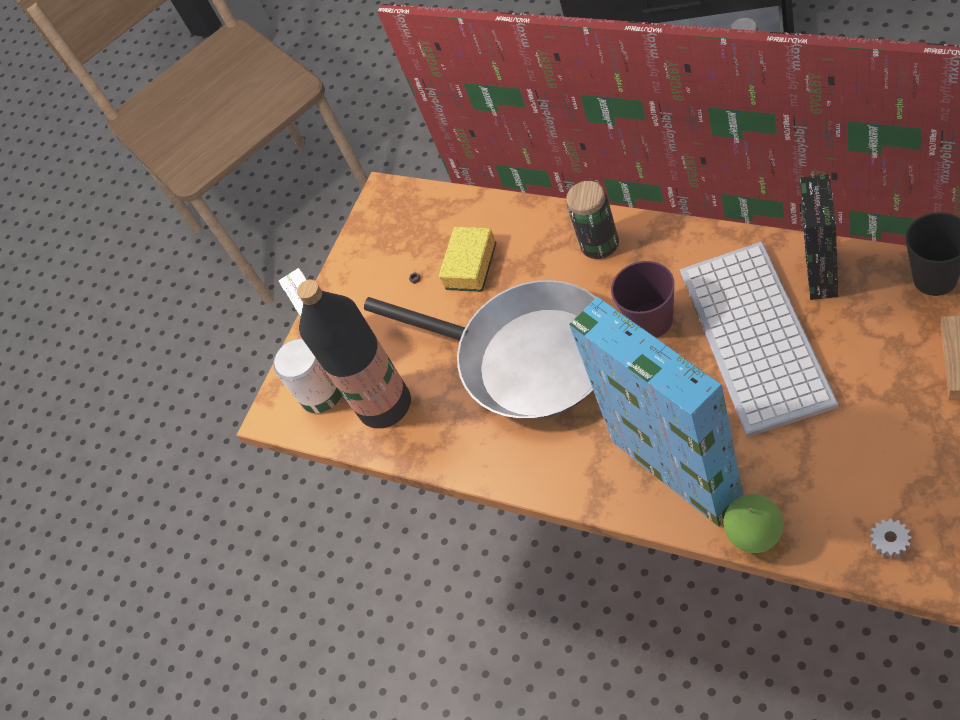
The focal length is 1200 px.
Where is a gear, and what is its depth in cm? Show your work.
Position in the image: (894, 532)
Opposite edges: (870, 539), (910, 539)
Span in pixels = 910 - 870 = 40 px
Real span ~ 4.8 cm
Distance from the camera = focal length * real span / span in pixels = 1200 * 4.8 / 40 = 144.0 cm
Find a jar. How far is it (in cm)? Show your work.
Position in the image: (592, 219)
Opposite edges: (573, 226), (611, 213)
Span in pixels = sqrt((611 - 573)**2 + (226 - 213)**2) = 40 px
Real span ~ 6.0 cm
Distance from the camera = focal length * real span / span in pixels = 1200 * 6.0 / 40 = 180.0 cm
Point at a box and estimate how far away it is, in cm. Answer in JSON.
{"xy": [819, 236], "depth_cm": 161.6}
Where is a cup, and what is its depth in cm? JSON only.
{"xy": [646, 295], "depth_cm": 179.7}
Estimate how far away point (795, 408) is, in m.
1.640
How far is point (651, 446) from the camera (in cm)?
156.5
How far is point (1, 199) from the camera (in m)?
3.641
